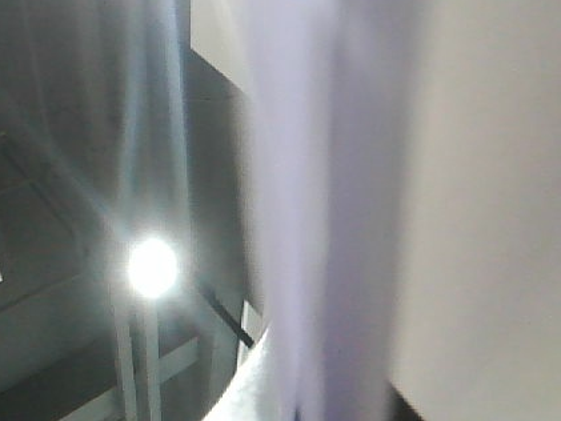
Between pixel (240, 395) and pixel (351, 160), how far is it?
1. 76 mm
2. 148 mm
2. 148 mm
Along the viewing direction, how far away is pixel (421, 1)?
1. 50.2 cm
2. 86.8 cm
1. 50.2 cm
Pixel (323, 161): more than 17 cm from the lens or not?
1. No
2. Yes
2. Yes
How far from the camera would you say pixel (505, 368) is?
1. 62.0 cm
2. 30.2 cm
1. 62.0 cm
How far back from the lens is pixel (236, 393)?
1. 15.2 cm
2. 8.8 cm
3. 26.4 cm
2. 8.8 cm
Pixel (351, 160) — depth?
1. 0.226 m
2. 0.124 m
1. 0.226 m
